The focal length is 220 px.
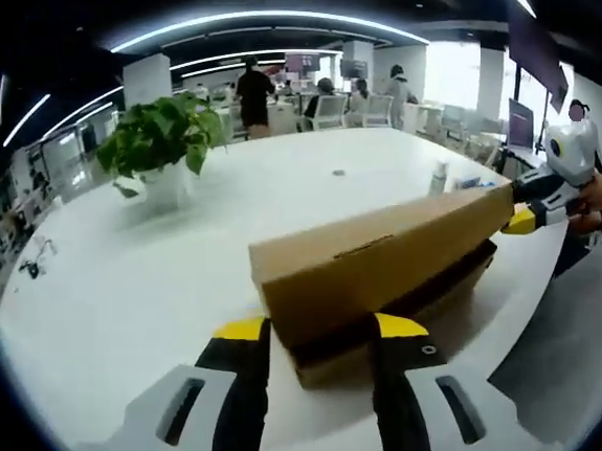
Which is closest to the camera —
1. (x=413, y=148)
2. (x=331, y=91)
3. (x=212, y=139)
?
(x=212, y=139)

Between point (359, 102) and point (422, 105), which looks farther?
point (422, 105)

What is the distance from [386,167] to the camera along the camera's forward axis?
2.174 ft

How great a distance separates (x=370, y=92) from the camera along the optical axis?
2767mm

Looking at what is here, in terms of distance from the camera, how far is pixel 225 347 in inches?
3.18

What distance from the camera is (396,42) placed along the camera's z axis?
4077 mm

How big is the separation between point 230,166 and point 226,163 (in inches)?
1.90

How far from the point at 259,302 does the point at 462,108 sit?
5.20m

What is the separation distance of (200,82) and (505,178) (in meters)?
7.26

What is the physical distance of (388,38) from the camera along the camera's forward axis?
3.95 meters

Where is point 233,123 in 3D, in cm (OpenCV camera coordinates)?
(-97.3, -141.6, 279.5)

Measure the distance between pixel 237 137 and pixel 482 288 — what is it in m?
3.21

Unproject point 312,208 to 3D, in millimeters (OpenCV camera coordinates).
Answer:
(25, -37, 483)

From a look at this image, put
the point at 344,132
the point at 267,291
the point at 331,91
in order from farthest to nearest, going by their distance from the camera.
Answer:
the point at 331,91, the point at 344,132, the point at 267,291

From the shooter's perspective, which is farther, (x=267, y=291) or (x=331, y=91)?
(x=331, y=91)

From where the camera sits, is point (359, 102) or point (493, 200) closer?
point (493, 200)

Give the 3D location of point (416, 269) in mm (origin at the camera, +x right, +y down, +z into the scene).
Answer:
(74, 29, 128)

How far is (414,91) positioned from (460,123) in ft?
5.45

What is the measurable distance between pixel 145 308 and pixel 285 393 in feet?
0.84

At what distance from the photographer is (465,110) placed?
320.9cm

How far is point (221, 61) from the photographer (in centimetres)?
491.1

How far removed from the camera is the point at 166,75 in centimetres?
377.9

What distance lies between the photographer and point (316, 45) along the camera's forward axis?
498.1 centimetres
